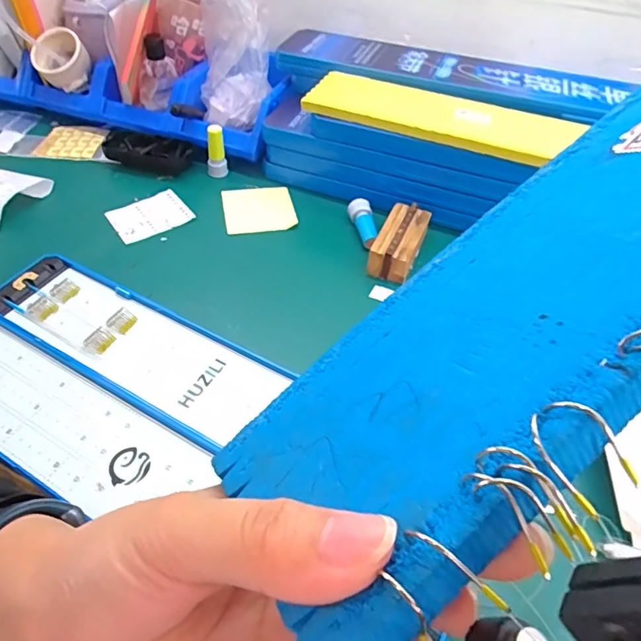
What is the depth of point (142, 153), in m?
0.618
